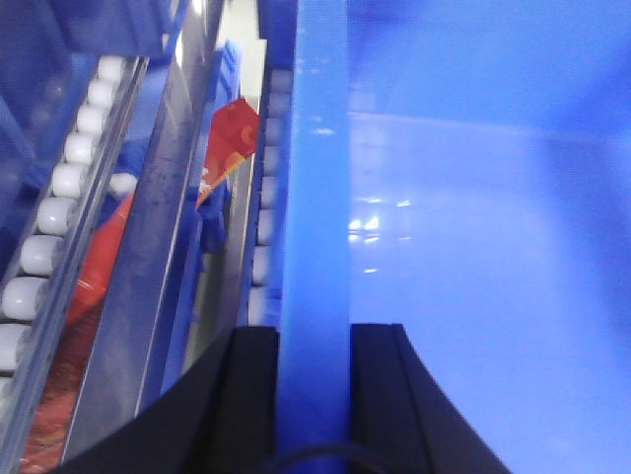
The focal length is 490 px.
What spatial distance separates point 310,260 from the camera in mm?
110

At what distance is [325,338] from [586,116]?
0.311 meters

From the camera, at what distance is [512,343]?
0.916ft

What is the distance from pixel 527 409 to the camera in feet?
0.871

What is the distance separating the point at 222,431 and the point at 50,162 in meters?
0.422

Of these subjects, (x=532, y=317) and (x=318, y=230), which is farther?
(x=532, y=317)

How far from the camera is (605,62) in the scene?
285mm

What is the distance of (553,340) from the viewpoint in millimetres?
282

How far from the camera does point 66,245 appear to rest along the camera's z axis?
1.303 ft

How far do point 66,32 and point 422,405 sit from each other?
0.498 meters

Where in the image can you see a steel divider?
[157,257]

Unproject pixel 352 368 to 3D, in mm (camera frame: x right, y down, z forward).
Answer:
(9, 29, 93)

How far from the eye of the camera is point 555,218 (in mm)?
318

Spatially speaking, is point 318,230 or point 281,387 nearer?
point 281,387

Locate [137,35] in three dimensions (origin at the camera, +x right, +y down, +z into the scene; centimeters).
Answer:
(-16.5, -17.8, 48.5)

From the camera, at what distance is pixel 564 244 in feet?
1.020

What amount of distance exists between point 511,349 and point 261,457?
0.240 metres
